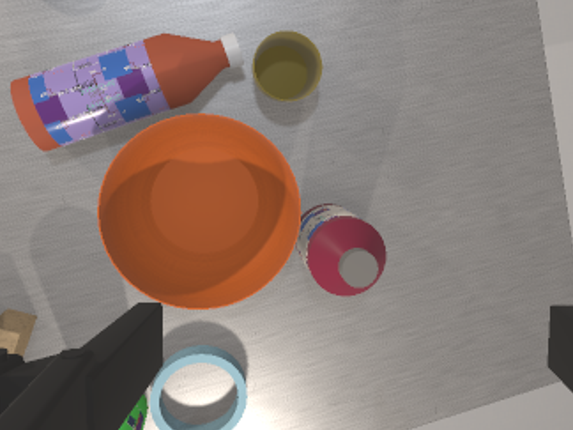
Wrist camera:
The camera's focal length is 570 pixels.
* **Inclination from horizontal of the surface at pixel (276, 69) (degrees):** 0°
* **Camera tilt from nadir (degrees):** 11°
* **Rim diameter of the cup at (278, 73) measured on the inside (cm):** 6 centimetres
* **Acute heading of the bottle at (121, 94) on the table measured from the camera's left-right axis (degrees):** 20°
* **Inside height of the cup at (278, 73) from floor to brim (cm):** 6 centimetres
